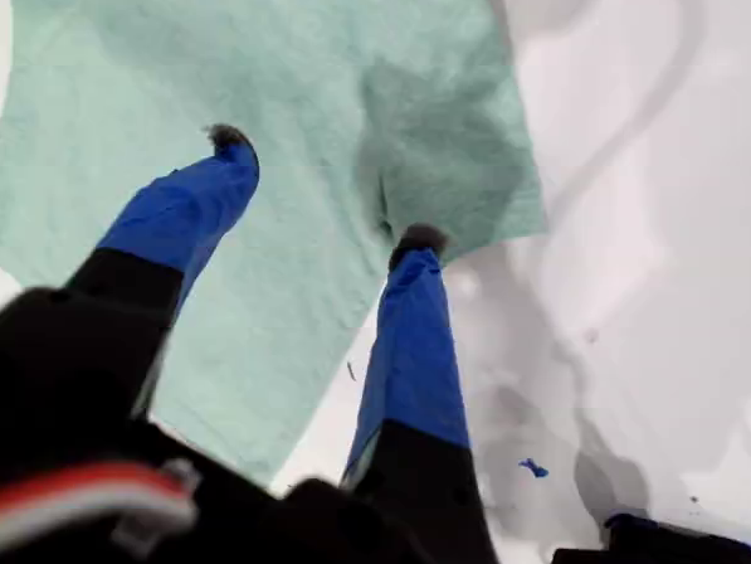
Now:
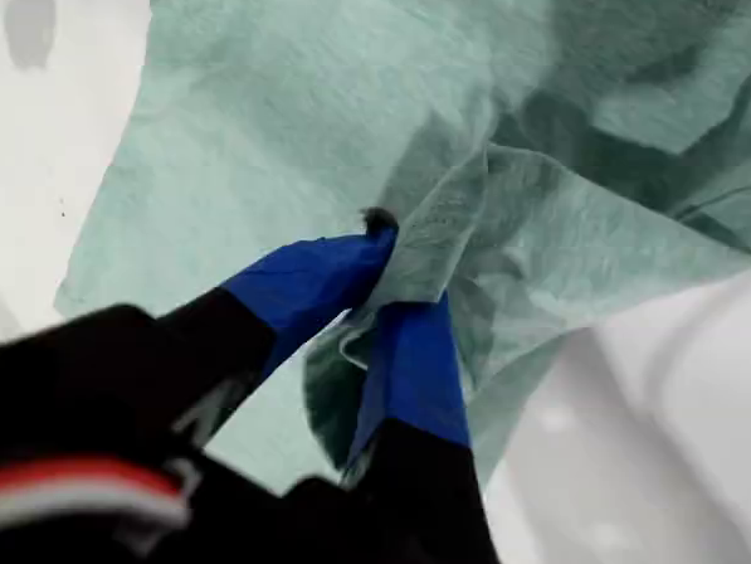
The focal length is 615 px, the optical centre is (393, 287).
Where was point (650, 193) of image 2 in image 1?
out of view
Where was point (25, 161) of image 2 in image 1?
out of view
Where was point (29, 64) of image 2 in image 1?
out of view
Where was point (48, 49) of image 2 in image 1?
out of view
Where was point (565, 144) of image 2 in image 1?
out of view
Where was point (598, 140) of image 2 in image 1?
out of view
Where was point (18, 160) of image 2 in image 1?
out of view
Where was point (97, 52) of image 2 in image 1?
out of view
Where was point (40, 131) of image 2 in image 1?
out of view
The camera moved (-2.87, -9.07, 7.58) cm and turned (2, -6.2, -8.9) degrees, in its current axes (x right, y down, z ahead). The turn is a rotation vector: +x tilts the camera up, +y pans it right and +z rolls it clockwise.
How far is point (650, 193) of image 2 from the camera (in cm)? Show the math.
In image 1: out of view, so can't triangulate
Depth by eye ≈ 16.9 cm
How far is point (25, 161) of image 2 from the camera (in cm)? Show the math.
In image 1: out of view, so can't triangulate
Depth by eye ≈ 38.6 cm
